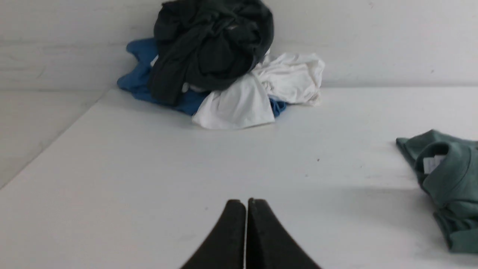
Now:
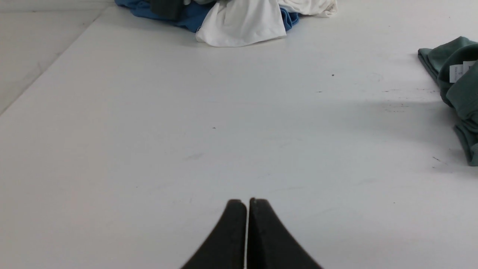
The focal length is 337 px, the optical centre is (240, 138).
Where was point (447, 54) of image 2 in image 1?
[423, 145]
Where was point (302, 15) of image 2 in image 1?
[289, 104]
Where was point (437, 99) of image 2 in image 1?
[416, 186]
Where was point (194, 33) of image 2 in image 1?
[190, 117]
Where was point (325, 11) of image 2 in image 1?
[310, 100]
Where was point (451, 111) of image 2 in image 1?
[429, 199]
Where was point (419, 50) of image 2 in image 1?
[397, 139]
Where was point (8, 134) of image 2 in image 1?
[4, 212]
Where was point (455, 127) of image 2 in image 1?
[434, 214]
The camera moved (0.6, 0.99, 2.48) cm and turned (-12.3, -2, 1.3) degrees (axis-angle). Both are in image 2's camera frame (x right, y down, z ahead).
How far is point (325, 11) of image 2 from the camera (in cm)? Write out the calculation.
Match in image 1: (310, 100)
Lens distortion: small
Without the rotation = (310, 100) rotated by (12.3, 2, -1.3) degrees = (324, 21)
Shift in y = 21 − 11 = 10 px
Pixels from centre = 21 − 138 = -117 px
Depth = (focal length × move down − pixels from centre × move ahead) / shift = (337 × 0.99 − (-117) × 2.48) / 10 = (333.63 − (-290.16)) / 10 = 623.79 / 10 = 62.4 cm
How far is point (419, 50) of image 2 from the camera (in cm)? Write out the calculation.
Match in image 1: (397, 139)
Lens distortion: small
Without the rotation = (397, 139) rotated by (12.3, 2, -1.3) degrees = (415, 61)
Shift in y = 61 − 50 = 11 px
Pixels from centre = 61 − 138 = -77 px
Depth = (focal length × move down − pixels from centre × move ahead) / shift = (337 × 0.99 − (-77) × 2.48) / 11 = (333.63 − (-190.96)) / 11 = 524.59 / 11 = 47.7 cm
